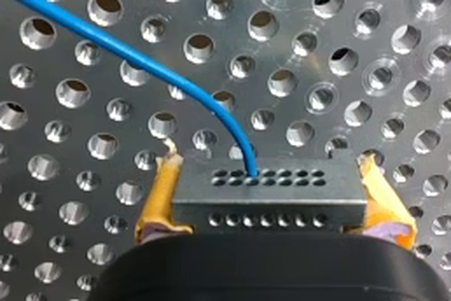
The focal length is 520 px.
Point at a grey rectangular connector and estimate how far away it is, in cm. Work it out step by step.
Location: (305, 195)
Endpoints: (175, 194), (362, 190)
Size in pixels = sqrt((362 - 175)^2 + (194 - 190)^2) = 187 px
True size: about 4.0 cm
Depth = focal length * true size / size in pixels = 520 * 4.0 / 187 = 11.1 cm
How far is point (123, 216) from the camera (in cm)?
18.0
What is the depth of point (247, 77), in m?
0.16
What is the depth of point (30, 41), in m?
0.15
